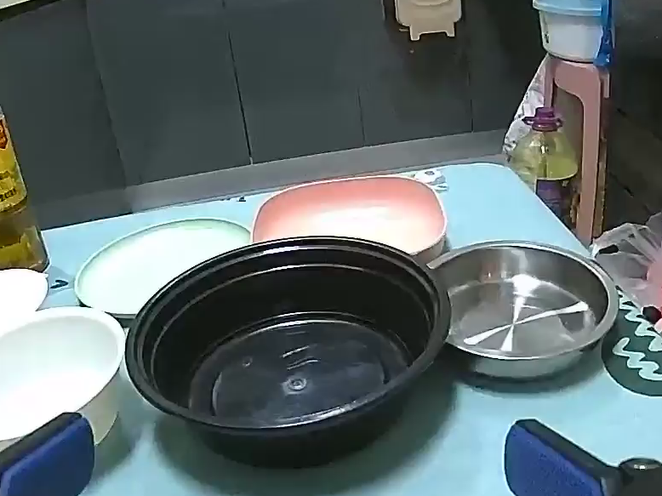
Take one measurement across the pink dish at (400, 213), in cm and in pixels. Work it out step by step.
Real span ≈ 14.6 cm
Edges: (265, 202), (445, 221)
Span in pixels = √((445 - 265)² + (221 - 202)²) = 181 px
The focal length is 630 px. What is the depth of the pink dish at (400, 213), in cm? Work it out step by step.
Distance = focal length × real span / span in pixels = 630 × 14.6 / 181 = 50.8 cm
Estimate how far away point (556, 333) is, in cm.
35.7
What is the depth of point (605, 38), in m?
1.122
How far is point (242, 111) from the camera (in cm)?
181.7
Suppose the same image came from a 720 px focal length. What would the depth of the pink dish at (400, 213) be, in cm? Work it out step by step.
Distance = focal length × real span / span in pixels = 720 × 14.6 / 181 = 58.1 cm
